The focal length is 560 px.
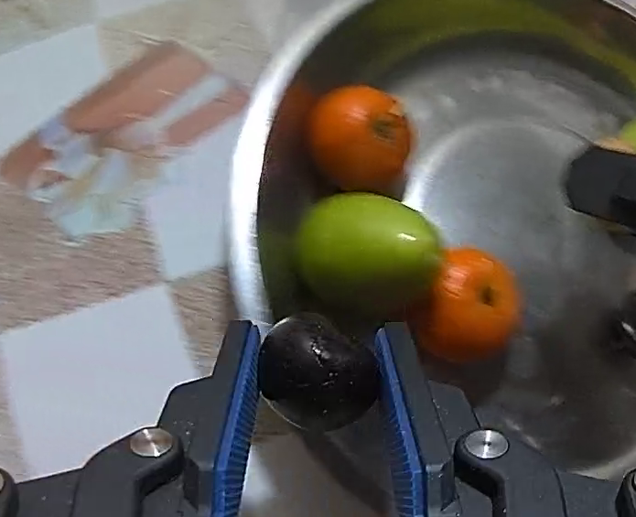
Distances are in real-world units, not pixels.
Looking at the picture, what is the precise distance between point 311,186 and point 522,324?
0.092 metres

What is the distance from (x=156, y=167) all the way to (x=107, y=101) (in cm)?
3.8

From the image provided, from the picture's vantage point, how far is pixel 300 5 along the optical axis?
229mm

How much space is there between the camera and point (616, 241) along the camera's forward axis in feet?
0.687

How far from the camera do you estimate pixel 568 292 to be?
201 millimetres

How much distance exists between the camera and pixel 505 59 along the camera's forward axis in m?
0.228

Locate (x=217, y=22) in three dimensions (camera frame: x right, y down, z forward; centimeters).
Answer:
(-4.3, -10.0, 22.2)

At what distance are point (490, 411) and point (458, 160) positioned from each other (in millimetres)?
96

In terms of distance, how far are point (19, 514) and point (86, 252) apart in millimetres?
131

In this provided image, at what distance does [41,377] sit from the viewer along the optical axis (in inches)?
6.82

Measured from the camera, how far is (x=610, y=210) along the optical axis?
0.433 feet

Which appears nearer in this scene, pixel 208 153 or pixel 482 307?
pixel 482 307

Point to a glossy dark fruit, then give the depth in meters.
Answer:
(318, 369), 0.110 meters

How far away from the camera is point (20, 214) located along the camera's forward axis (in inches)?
7.46

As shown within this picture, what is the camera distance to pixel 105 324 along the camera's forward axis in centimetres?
18.2

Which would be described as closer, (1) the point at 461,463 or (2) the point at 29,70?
(1) the point at 461,463

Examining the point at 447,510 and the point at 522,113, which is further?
the point at 522,113

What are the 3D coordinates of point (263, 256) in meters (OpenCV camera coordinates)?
(-0.016, 0.000, 0.164)
